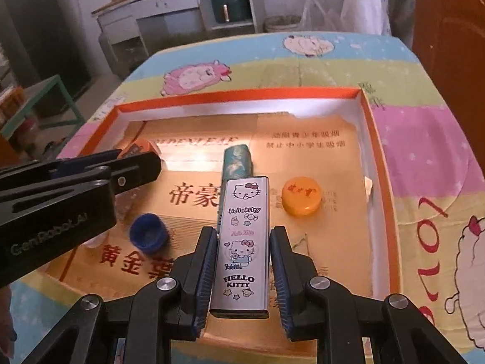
Which way would a fan aimed from the blue cap located at (149,235) at the yellow-orange lid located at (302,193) push the air, right or left as seen by the camera?
[A] right
[B] left
A
If an outpainting tool extended the scene outward past the blue cap located at (149,235), away from the yellow-orange lid, which border would grow, right or left?
[A] left
[B] right
A
